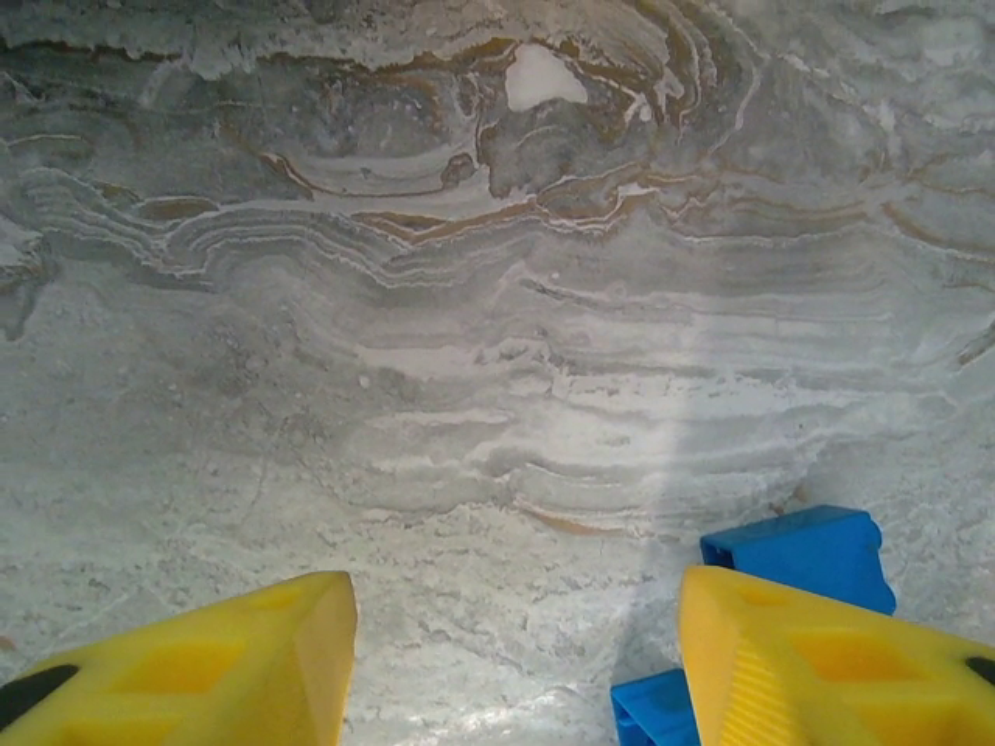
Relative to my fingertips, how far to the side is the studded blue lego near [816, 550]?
7.2 centimeters to the right
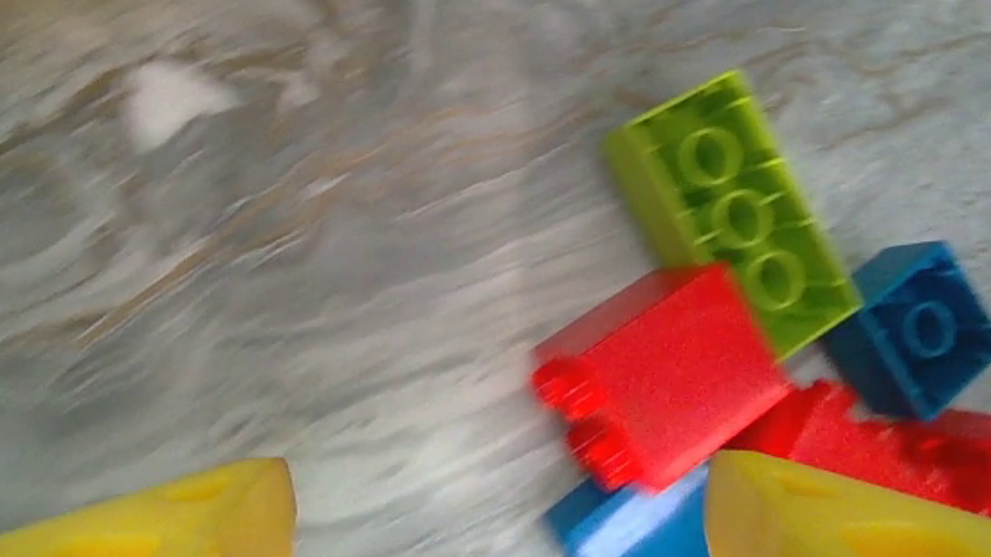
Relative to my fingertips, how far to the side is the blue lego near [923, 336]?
10.6 centimeters to the right
